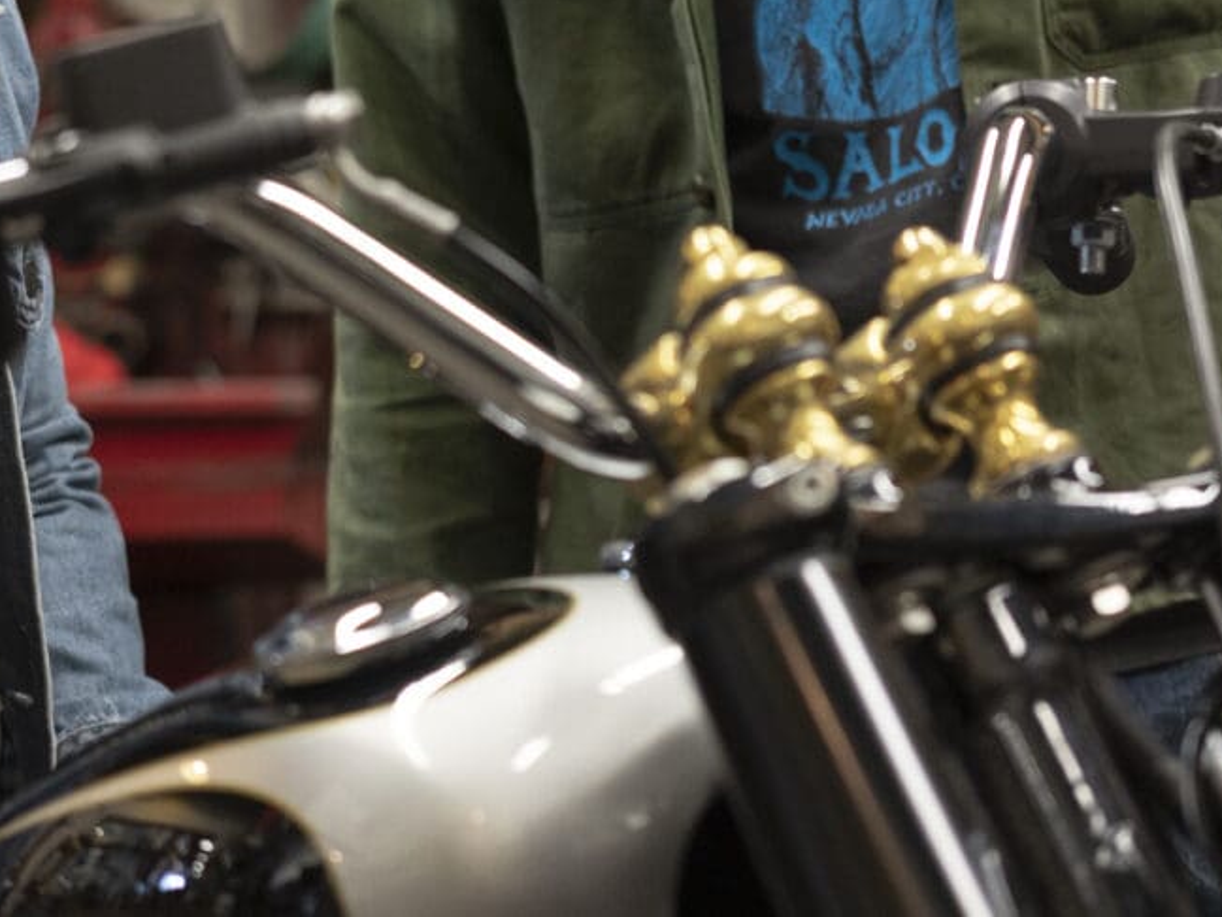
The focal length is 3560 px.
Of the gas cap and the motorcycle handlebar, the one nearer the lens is the motorcycle handlebar.
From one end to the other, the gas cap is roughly 7.6 centimeters.
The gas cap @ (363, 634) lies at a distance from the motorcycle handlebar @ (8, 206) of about 25.3 centimeters.
